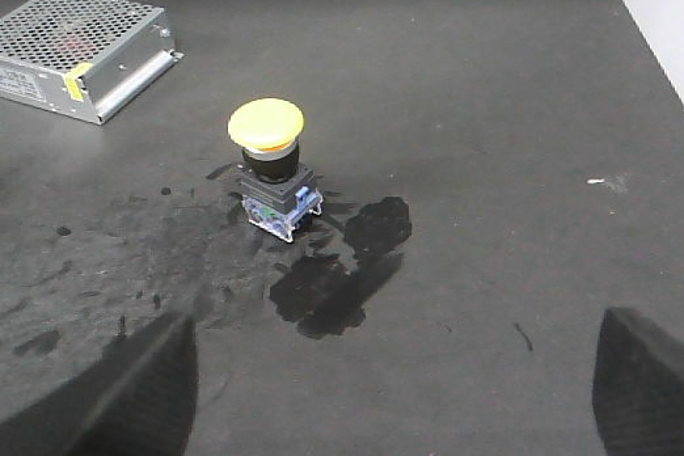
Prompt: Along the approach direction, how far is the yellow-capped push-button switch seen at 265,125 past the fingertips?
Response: 0.232 meters.

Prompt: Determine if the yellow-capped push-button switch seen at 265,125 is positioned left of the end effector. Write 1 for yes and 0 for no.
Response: 1

